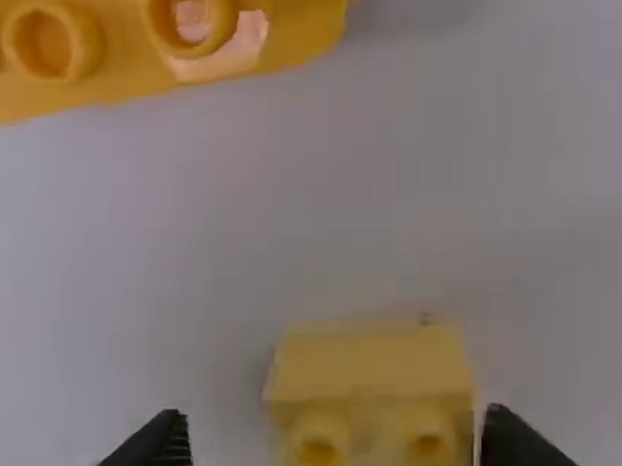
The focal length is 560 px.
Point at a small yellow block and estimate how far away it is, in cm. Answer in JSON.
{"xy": [372, 380], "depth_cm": 8.5}
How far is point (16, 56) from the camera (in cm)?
6.2
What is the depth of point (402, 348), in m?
0.093
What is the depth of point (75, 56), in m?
0.062
